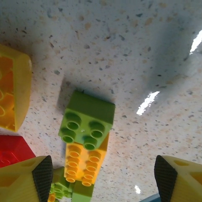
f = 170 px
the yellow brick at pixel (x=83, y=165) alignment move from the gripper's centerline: left 0.017 meters, down 0.040 meters
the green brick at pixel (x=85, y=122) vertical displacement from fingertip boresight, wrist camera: up 0.014 meters
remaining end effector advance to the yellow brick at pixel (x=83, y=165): 0.036 meters
